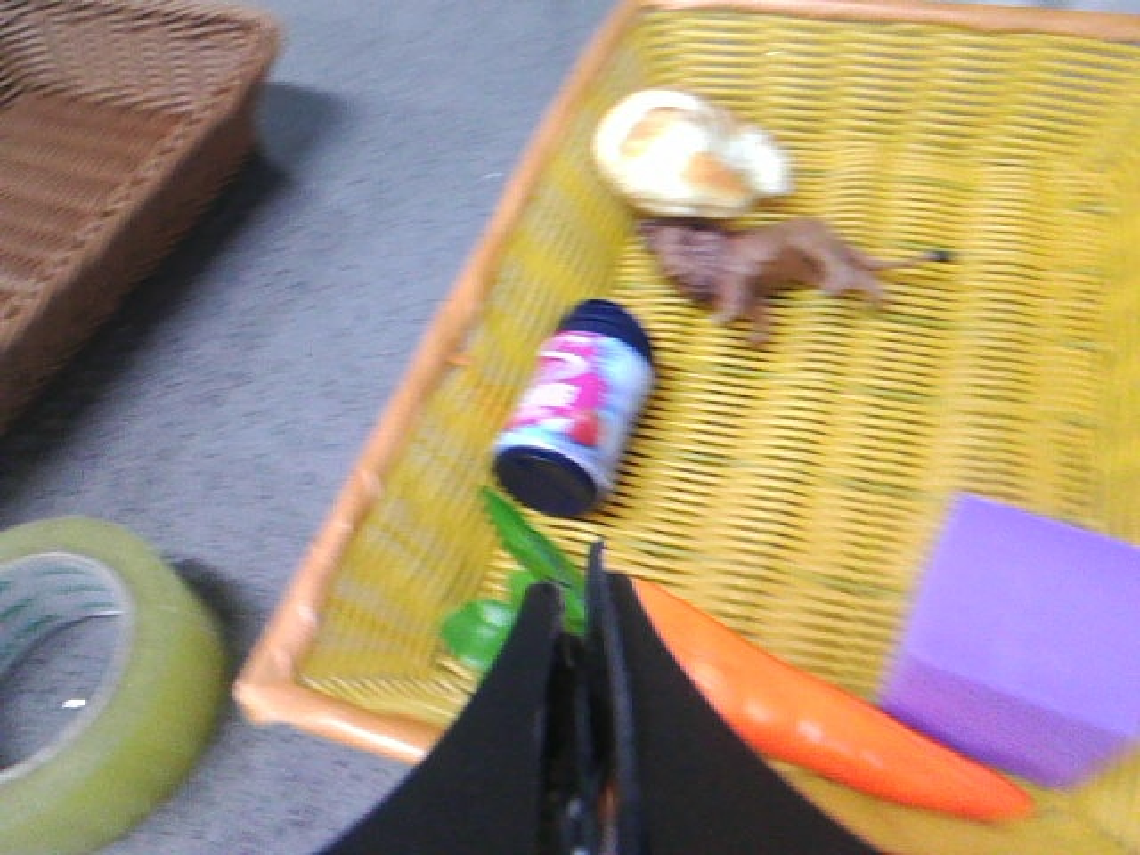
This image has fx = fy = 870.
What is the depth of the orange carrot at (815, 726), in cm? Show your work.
Actual size ~ 2.7 cm
Edge pixels: (795, 764), (837, 687)
Size in the image = sqrt((837 - 795)**2 + (764 - 687)**2) = 88 px
Depth = focal length * actual size / size in the image = 870 * 2.7 / 88 = 26.7 cm
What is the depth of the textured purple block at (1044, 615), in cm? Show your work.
Actual size ~ 7.5 cm
Edge pixels: (993, 763), (1076, 527)
Size in the image = sqrt((1076 - 993)**2 + (763 - 527)**2) = 250 px
Depth = focal length * actual size / size in the image = 870 * 7.5 / 250 = 26.1 cm
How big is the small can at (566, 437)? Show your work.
Actual size ~ 8.7 cm
Edge pixels: (534, 506), (627, 312)
Size in the image = sqrt((627 - 534)**2 + (506 - 312)**2) = 215 px
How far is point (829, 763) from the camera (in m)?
0.263
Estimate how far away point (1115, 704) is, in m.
0.234
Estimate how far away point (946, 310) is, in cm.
40.3
